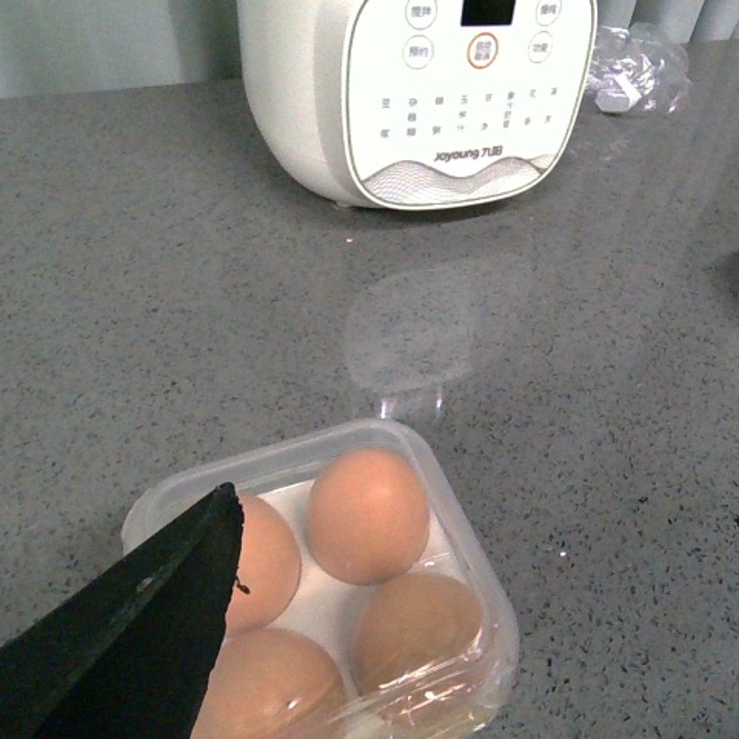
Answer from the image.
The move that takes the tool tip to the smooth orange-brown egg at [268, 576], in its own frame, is 0.057 m to the left, 0.067 m down and 0.046 m forward.
